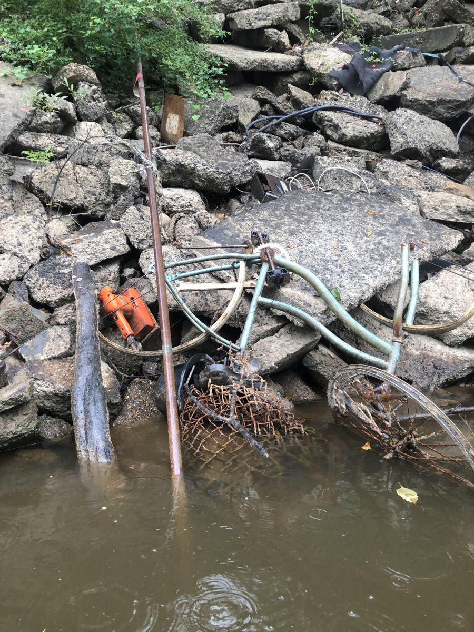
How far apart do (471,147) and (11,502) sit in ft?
24.4

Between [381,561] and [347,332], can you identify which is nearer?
[381,561]

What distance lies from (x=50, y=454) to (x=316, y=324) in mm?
2088

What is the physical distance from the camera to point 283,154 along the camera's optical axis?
21.1 ft

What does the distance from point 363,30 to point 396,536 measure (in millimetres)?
8781

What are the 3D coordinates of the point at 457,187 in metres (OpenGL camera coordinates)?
(2.79, 1.63, -5.87)

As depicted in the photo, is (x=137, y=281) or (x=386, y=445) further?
(x=137, y=281)

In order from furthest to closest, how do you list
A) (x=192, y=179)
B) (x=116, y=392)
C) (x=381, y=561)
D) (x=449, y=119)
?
(x=449, y=119), (x=192, y=179), (x=116, y=392), (x=381, y=561)

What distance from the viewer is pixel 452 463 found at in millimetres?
2928

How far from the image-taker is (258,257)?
12.0 ft

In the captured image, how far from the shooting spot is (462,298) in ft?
14.1

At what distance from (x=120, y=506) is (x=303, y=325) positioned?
201cm

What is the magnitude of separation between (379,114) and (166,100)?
3162 millimetres

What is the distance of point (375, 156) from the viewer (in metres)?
6.62

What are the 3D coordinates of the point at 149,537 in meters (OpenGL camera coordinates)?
(-0.42, -1.06, -2.23)

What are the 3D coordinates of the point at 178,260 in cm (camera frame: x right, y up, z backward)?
(-55, 52, -437)

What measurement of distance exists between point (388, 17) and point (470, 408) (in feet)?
28.1

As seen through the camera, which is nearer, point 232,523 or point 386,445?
point 232,523

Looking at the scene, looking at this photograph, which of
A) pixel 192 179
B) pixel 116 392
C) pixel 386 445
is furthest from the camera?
pixel 192 179

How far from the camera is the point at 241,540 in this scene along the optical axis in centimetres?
222

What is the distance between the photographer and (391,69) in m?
7.57

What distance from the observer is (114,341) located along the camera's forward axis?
411 cm

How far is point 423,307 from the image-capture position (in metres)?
4.23
